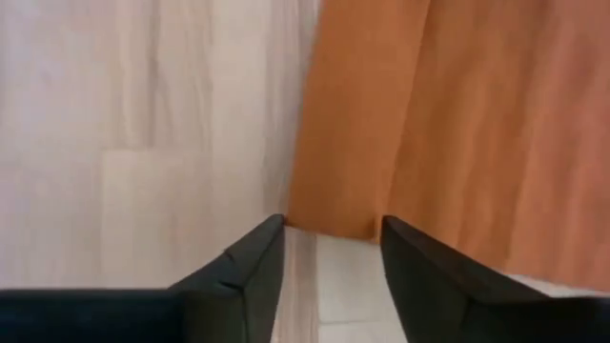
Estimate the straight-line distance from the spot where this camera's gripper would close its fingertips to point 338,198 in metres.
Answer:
0.025

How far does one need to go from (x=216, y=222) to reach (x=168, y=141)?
0.042m

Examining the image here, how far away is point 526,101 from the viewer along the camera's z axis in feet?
0.476

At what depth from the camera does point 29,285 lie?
13.0 centimetres

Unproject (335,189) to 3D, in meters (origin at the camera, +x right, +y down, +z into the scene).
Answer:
(0.013, 0.007, 0.133)

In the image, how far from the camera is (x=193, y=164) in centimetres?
13.7

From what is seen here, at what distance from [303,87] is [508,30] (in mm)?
101

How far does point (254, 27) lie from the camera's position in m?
0.143

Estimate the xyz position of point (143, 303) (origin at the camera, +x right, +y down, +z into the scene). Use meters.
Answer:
(-0.018, 0.015, 0.035)

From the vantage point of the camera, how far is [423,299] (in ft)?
0.245

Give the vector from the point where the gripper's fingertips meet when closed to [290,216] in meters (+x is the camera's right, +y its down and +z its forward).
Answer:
(-0.017, 0.000, 0.025)

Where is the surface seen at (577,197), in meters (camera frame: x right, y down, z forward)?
(0.129, 0.012, 0.145)

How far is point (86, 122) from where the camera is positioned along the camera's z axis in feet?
0.444

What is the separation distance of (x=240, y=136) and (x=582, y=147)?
163 millimetres

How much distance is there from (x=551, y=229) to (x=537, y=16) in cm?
10.1

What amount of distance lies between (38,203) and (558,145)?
0.238 meters

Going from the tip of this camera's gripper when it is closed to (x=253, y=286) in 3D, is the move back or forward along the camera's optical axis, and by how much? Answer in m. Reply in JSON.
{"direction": "back", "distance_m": 0.046}

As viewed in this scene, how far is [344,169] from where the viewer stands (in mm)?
133

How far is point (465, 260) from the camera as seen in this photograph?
2.83 inches

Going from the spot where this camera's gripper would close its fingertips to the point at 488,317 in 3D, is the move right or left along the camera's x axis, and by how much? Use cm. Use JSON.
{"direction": "right", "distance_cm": 2.1}

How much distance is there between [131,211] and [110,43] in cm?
7.7

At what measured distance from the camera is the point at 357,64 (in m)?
0.136
